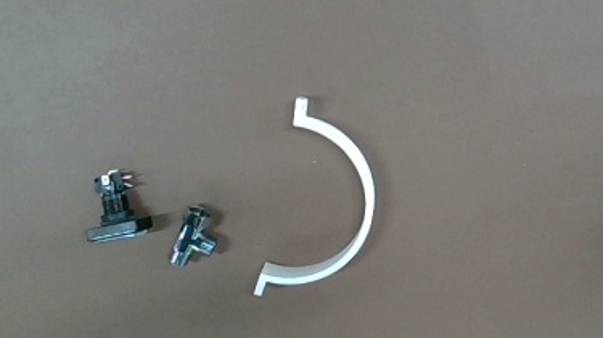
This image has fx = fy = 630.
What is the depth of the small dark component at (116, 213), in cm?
60.1
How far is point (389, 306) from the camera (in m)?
0.613
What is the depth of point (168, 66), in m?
0.584
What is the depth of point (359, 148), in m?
0.591
